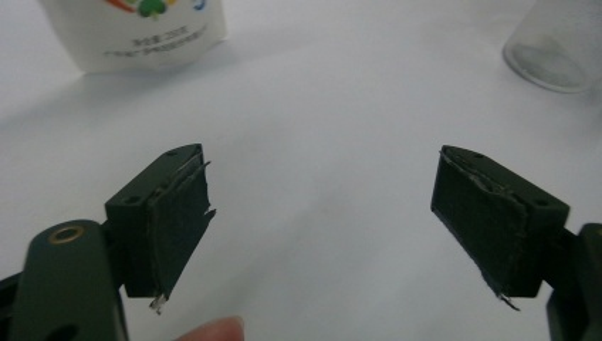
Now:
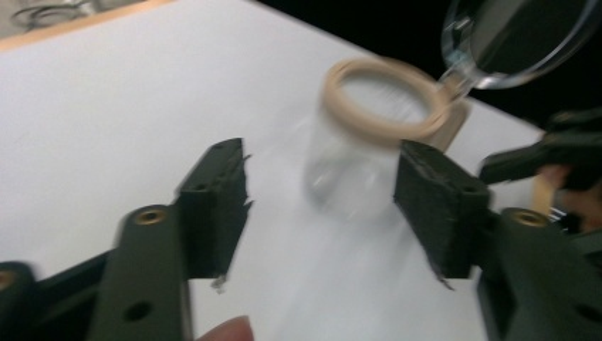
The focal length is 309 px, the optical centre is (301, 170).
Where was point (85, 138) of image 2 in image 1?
out of view
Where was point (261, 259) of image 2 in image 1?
[469, 95]
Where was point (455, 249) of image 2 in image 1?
on the gripper
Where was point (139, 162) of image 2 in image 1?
[365, 14]
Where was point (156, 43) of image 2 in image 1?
out of view
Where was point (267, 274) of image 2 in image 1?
[475, 105]
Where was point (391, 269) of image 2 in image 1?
[587, 132]
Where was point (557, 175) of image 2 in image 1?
out of view
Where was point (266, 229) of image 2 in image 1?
[472, 78]
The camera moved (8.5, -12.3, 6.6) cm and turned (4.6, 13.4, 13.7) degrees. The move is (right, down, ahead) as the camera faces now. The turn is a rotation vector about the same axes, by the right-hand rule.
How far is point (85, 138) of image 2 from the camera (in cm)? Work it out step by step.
In image 1: out of view, so can't triangulate
Depth by eye ≈ 25.4 cm
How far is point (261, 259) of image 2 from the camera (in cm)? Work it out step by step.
In image 1: (469, 95)
Lens distortion: small
Corrected for the turn = (469, 95) rotated by (-4.6, -13.4, -13.7) degrees = (366, 100)
Shift in y = 100 − 259 = -159 px
Pixels from centre = 100 − 170 = -70 px
Depth = (focal length × move down − pixels from centre × move ahead) / shift = (309 × (-12.3) − (-70) × 6.6) / (-159) = (-3800.7 − (-462)) / (-159) = -3338.7 / (-159) = 21.0 cm
